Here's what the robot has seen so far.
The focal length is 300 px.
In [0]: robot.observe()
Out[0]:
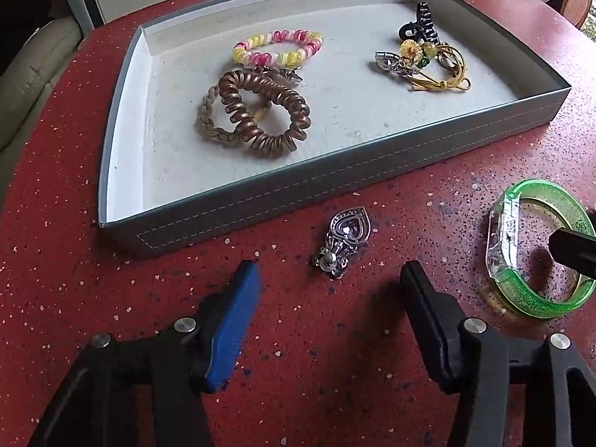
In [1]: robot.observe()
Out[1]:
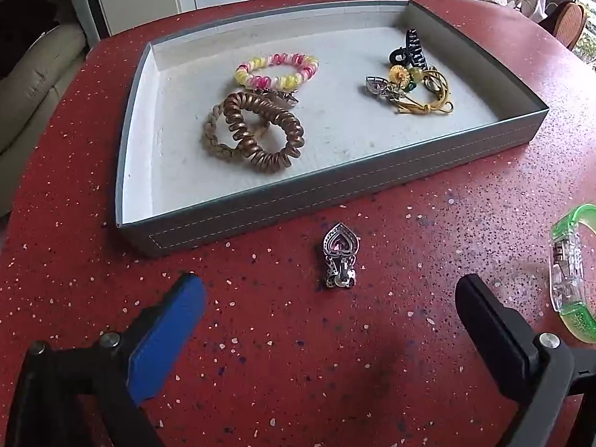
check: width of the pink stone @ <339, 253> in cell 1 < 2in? Yes.
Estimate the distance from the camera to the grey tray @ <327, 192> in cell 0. About 5.5in.
